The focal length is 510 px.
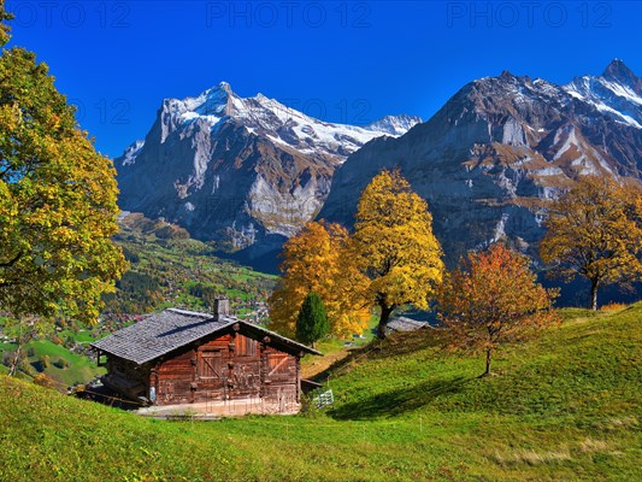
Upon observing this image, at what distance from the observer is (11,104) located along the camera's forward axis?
67.5 feet

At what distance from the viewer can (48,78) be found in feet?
72.3

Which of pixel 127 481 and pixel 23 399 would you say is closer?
pixel 127 481

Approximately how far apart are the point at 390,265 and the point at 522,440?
69.7 feet

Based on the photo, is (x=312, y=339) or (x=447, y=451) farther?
(x=312, y=339)

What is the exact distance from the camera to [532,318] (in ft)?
112

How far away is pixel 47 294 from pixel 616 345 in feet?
111

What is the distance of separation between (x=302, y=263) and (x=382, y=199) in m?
13.9

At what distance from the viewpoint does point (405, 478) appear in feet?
64.9

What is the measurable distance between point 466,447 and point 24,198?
22.1 metres

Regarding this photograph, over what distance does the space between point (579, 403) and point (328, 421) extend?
14.8 meters

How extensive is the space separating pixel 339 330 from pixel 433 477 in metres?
32.6

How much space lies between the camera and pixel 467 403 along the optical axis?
31180mm

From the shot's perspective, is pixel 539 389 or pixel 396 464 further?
pixel 539 389

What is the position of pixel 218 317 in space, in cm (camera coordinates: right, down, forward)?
(-764, 572, 3830)

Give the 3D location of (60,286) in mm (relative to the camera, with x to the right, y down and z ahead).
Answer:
(-10207, 1774, 20156)

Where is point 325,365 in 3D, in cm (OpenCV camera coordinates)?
(45, 1141, 4684)

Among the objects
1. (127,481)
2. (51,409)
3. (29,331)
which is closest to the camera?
(127,481)

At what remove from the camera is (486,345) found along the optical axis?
1293 inches

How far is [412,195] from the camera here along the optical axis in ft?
148

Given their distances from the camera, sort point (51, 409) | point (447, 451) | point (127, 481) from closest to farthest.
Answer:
point (127, 481)
point (51, 409)
point (447, 451)

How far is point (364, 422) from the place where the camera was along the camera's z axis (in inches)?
1211

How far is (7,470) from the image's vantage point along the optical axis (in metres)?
13.8
